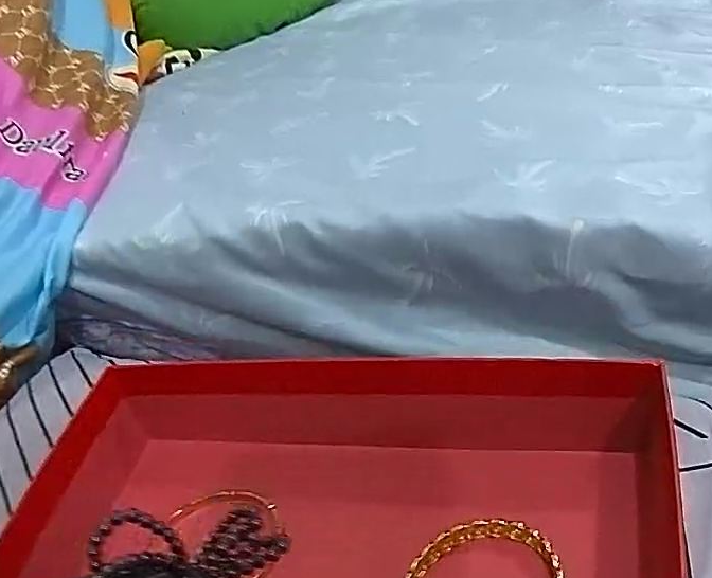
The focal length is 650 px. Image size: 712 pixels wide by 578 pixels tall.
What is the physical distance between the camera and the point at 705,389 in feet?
1.122

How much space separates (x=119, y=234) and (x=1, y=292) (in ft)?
0.312

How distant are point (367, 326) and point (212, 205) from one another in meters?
0.133

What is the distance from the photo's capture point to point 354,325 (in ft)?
1.346

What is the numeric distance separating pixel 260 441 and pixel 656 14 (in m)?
0.706

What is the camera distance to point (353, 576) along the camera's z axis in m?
0.224

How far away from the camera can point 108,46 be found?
722 mm

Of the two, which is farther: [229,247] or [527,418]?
[229,247]

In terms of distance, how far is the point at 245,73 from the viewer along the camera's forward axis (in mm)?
746

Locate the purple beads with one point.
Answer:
[143, 537]

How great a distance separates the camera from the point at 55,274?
0.454 m

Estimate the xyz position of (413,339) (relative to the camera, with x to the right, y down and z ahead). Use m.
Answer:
(0.035, 0.031, 0.401)

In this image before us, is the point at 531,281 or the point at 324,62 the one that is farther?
the point at 324,62

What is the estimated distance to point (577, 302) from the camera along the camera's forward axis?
1.145ft

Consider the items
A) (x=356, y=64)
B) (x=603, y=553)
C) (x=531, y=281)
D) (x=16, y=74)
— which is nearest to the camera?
(x=603, y=553)

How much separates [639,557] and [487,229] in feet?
0.648

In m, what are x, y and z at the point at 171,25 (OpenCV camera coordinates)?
(-0.267, -0.400, 0.890)

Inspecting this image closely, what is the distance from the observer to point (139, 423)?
306mm
